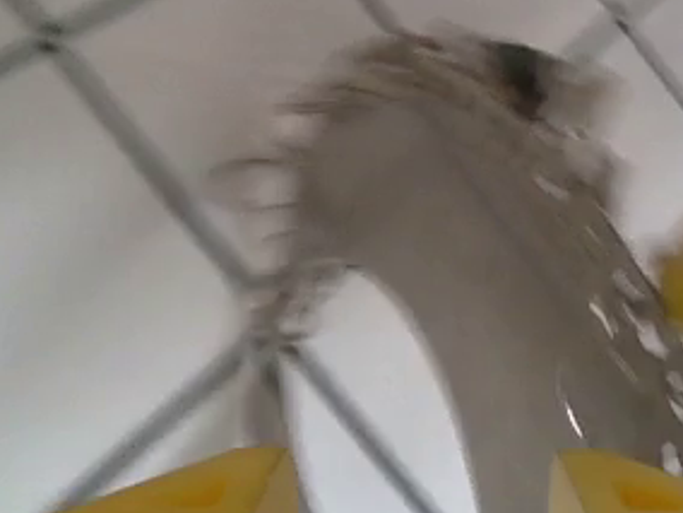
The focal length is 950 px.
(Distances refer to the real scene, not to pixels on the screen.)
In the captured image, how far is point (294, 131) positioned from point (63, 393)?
101mm

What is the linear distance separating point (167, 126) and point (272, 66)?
0.135 feet

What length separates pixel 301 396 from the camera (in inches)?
10.58

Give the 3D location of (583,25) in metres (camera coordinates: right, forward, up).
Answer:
(0.095, 0.359, 0.090)

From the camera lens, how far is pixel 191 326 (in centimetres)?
26.0

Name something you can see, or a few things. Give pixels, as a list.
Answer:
- keyring [450, 198]

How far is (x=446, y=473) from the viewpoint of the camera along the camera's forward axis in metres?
0.28

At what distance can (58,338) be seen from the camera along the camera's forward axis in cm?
24.5

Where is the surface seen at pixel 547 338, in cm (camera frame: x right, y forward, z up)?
(3.3, 15.2, -1.3)

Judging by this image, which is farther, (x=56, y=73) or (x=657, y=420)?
(x=56, y=73)

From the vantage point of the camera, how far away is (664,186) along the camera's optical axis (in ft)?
1.16

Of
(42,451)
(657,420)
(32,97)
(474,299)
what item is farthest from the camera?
(32,97)

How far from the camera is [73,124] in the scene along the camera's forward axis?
260 millimetres

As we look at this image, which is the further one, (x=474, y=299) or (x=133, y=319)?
(x=133, y=319)

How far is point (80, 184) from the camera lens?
256 mm

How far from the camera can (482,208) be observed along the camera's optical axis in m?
0.17

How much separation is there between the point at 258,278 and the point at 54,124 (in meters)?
0.07

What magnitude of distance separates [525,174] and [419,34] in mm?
169
